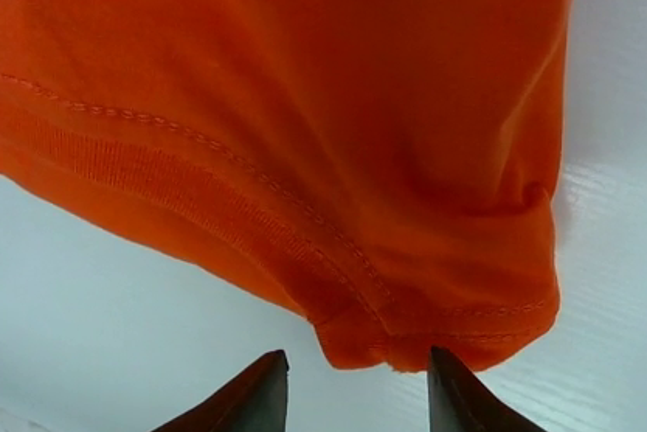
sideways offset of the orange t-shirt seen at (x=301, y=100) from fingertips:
1.2cm to the left
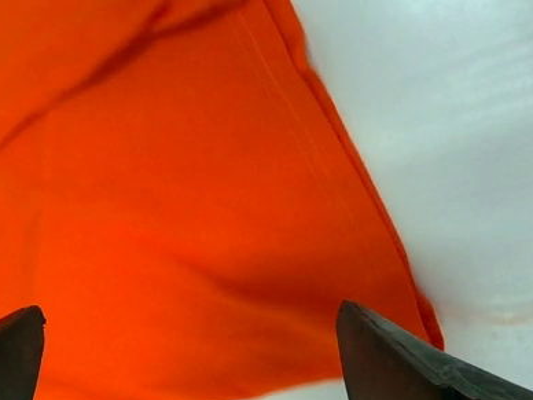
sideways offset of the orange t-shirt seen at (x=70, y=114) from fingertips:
6.6cm to the left
